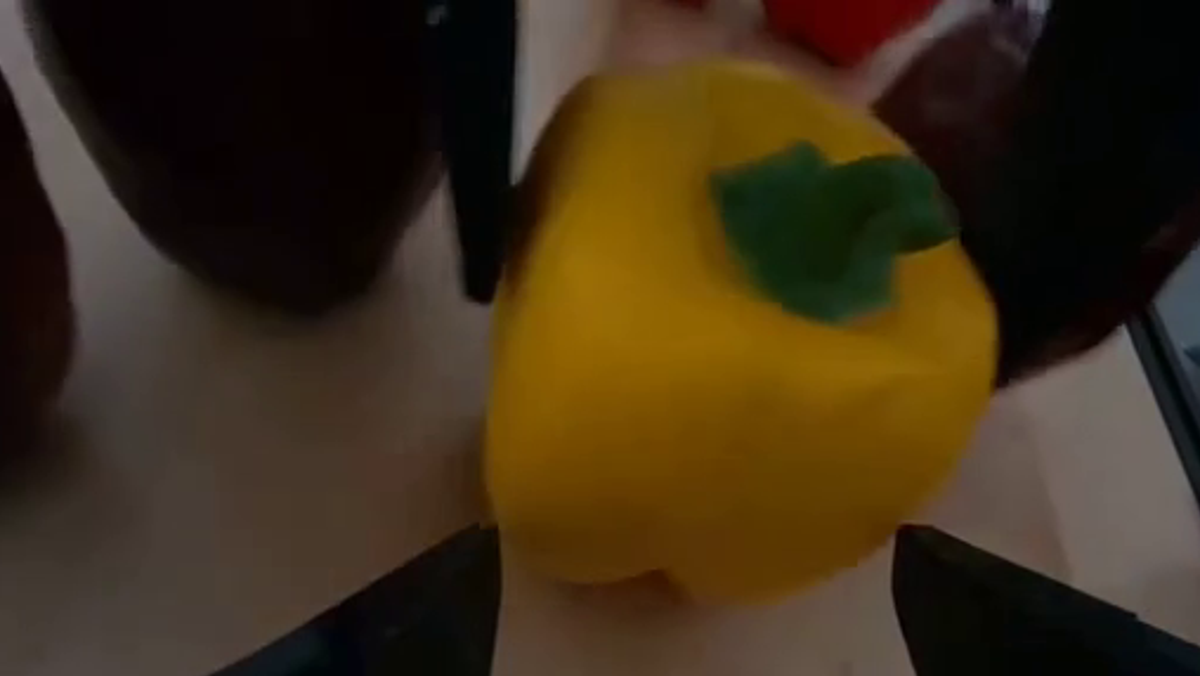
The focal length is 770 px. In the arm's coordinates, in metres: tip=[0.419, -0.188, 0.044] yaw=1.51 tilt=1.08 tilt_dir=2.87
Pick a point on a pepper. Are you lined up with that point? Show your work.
Pepper: pixel (750, 332)
Where the gripper would land if lowered vertically: (615, 666)
Offset right in the picture ~ -0.008 m (as if seen from straight overhead; perspective puts the point's pixel right of the landing spot)
Offset up in the picture ~ 0.014 m
Picture right, in the arm's axes = (cos(yaw), sin(yaw)) = (cos(1.51), sin(1.51)) = (0.061, 0.998)
Picture up, in the arm's axes = (-sin(yaw), cos(yaw)) = (-0.998, 0.061)
Move = offset right * picture right + offset up * picture up = -0.008 * (0.061, 0.998) + 0.014 * (-0.998, 0.061) = (-0.014, -0.007) m
New position = tip + move = (0.419, -0.188) + (-0.014, -0.007) = (0.405, -0.195) m
Length of the move = sqrt((-0.014)**2 + (-0.007)**2) = 0.016 m
Lined up (within 0.02 m)? 0.016 < 0.02, so yes
